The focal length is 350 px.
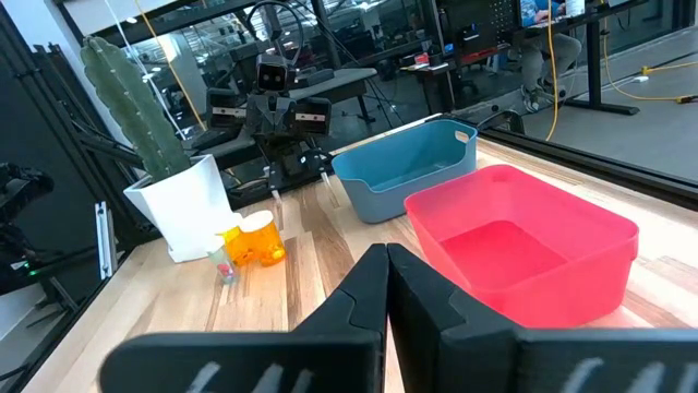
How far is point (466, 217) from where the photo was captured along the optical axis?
418 mm

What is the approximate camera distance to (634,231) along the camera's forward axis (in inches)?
9.73

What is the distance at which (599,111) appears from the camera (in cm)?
288.6

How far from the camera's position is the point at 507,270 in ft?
1.122

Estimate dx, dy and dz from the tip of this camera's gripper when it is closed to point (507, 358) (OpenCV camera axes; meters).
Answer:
(0.005, -0.002, -0.072)

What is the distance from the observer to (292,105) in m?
0.539

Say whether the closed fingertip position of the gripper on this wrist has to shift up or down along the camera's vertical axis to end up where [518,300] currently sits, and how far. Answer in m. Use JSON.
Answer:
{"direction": "down", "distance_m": 0.053}

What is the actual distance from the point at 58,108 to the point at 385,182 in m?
0.588

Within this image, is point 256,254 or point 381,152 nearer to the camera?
point 256,254

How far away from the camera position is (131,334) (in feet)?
1.427

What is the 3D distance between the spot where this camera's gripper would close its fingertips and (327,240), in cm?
40.2

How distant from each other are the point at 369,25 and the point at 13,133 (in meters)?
3.291

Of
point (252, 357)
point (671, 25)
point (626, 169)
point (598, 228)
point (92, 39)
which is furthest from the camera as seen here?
point (671, 25)

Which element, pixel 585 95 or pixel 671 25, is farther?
pixel 671 25

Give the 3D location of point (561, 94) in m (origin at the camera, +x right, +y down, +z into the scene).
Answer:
(1.912, -0.964, 3.296)

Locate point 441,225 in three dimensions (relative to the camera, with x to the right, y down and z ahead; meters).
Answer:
(0.098, 0.033, 0.415)

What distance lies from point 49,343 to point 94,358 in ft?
0.377

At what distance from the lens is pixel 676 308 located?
0.254 metres

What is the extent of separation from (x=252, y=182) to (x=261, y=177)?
2.5 centimetres

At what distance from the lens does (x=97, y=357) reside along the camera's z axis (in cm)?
41.3

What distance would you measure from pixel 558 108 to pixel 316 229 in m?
3.419

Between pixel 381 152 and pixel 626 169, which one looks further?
pixel 381 152

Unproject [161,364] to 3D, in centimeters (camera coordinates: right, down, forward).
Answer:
(-2.0, 1.7, 3.5)

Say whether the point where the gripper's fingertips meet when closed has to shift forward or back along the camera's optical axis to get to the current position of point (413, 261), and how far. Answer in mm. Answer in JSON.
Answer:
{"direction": "back", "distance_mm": 20}

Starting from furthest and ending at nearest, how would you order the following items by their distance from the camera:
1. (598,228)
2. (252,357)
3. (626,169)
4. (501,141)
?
(501,141), (626,169), (598,228), (252,357)

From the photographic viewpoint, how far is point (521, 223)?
39.5 cm

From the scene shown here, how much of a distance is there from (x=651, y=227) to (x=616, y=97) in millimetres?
3413
